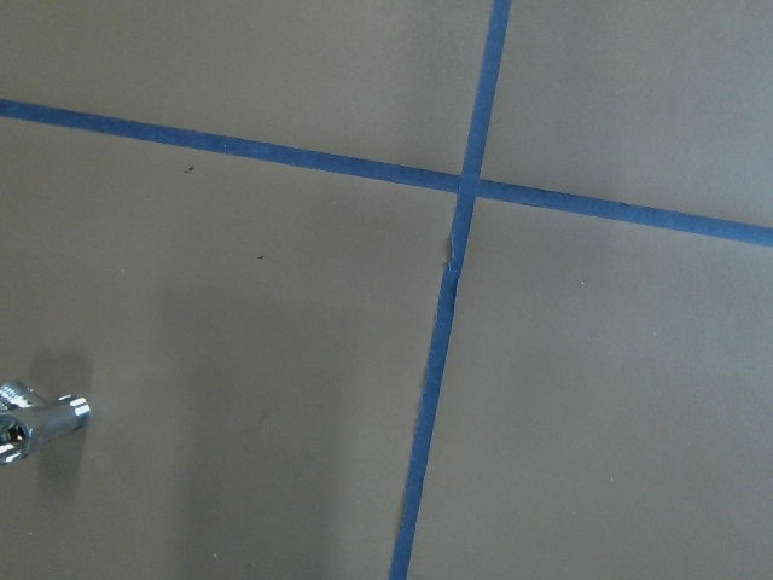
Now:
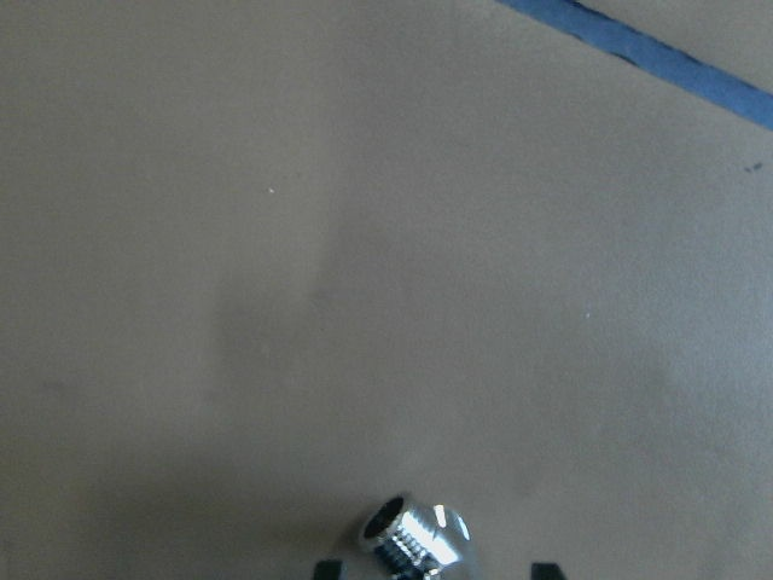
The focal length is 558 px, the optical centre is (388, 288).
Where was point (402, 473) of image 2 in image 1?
[47, 380]
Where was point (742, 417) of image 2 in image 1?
[225, 306]
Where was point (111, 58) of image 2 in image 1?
out of view
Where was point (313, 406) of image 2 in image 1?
out of view
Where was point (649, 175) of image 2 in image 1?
[136, 188]
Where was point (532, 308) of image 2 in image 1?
[93, 274]
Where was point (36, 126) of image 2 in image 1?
out of view
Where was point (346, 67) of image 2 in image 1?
out of view
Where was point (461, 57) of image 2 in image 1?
[24, 153]
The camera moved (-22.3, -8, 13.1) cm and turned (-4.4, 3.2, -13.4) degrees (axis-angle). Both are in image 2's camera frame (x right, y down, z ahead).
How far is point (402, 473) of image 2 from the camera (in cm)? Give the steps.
In image 1: (47, 380)
Lens distortion: small
Without the rotation = (47, 380) rotated by (4.4, -3.2, 13.4) degrees = (-3, 252)
Parallax in x = -3 - 402 = -405 px
Pixels from centre = -3 - 388 = -391 px
Depth = (focal length · move right - pixels from centre · move ahead) / parallax = (558 · (-22.3) - (-391) · 13.1) / (-405) = (-12443.4 - (-5122.1)) / (-405) = -7321.3 / (-405) = 18.1 cm
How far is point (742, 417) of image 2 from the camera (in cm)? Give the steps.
In image 1: (225, 306)
Lens distortion: small
Without the rotation = (225, 306) rotated by (4.4, -3.2, 13.4) degrees = (196, 221)
Parallax in x = 196 - 742 = -546 px
Pixels from centre = 196 - 388 = -192 px
Depth = (focal length · move right - pixels from centre · move ahead) / parallax = (558 · (-22.3) - (-192) · 13.1) / (-546) = (-12443.4 - (-2515.2)) / (-546) = -9928.2 / (-546) = 18.2 cm
